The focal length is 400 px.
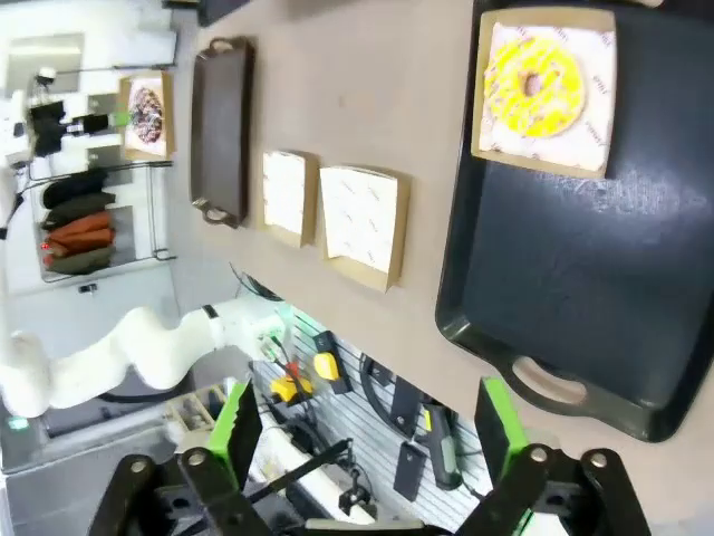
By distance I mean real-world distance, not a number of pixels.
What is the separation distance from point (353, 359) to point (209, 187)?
0.523m

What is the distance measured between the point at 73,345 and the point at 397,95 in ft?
14.196

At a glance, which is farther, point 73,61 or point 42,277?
point 42,277

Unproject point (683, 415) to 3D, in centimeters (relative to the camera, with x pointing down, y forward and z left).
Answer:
(12.0, 25.5, -28.2)

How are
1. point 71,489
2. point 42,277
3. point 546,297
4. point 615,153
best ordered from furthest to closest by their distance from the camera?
point 42,277, point 71,489, point 546,297, point 615,153

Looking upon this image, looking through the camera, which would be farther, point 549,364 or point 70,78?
point 70,78

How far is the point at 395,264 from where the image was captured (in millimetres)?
501

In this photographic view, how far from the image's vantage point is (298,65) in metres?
0.579

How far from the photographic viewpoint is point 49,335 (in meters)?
3.214

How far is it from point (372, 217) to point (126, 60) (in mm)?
3770

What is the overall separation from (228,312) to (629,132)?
919mm

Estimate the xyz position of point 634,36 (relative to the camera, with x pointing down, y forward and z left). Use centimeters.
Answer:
(-20.5, 24.1, -23.5)

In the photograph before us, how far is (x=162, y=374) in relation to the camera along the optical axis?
80.9 centimetres

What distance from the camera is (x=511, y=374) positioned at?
15.25 inches

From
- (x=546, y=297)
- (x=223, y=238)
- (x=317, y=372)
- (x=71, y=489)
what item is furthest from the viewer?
(x=71, y=489)

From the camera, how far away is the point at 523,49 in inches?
11.57

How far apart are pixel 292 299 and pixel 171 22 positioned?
3.843 metres

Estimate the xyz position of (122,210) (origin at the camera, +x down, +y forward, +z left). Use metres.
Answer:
(-0.663, 3.505, 2.339)

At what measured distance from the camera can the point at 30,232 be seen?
9.361 feet

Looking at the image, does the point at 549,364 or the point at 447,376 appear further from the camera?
the point at 447,376

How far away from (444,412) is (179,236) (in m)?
3.509

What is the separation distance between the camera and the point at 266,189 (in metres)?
0.683

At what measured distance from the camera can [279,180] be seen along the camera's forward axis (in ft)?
2.143
